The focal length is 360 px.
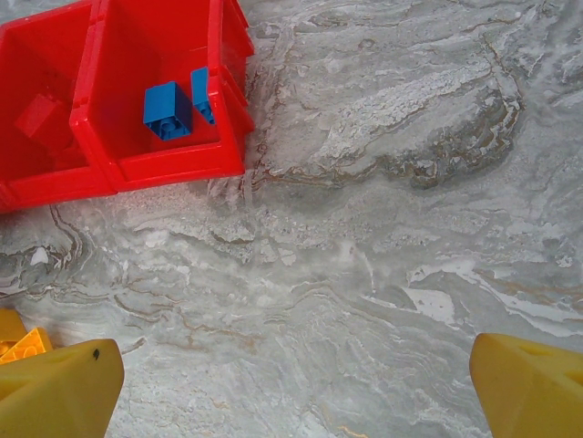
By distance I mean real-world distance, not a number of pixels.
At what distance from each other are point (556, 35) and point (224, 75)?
26.3cm

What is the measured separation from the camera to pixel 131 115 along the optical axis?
325mm

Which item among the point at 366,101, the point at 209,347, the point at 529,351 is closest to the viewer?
the point at 529,351

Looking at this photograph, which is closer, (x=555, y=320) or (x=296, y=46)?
(x=555, y=320)

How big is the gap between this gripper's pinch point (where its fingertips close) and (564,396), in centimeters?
5.6

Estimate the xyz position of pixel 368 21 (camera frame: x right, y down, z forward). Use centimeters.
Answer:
(7.1, -18.6, 33.2)

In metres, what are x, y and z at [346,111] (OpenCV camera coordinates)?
(0.047, -0.093, 0.308)

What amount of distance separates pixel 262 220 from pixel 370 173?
95 mm

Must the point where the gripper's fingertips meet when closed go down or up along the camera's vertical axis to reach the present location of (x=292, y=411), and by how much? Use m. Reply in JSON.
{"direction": "down", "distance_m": 0.097}

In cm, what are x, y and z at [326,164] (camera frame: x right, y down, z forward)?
(2.8, -4.6, 29.7)

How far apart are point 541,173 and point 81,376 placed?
11.40 inches

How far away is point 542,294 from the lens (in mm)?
227

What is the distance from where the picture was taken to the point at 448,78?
29.2 centimetres

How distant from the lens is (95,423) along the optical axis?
0.08 meters

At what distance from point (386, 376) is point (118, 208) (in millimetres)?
279

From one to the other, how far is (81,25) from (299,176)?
0.26 m

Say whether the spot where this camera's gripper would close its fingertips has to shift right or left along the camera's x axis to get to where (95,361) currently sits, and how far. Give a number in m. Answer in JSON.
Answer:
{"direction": "left", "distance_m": 0.047}

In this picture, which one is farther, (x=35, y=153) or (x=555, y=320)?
(x=35, y=153)

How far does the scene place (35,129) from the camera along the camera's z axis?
1.061ft

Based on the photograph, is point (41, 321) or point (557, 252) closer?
point (557, 252)

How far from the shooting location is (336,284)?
0.26m

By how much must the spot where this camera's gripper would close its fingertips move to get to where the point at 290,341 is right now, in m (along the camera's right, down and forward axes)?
(-0.003, 0.054, 0.167)

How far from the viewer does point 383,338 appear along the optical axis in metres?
0.24

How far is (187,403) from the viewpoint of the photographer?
26.6cm

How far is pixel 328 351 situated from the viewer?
0.25 m

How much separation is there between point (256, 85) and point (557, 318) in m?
0.30

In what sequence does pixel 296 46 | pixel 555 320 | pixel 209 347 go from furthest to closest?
pixel 296 46
pixel 209 347
pixel 555 320
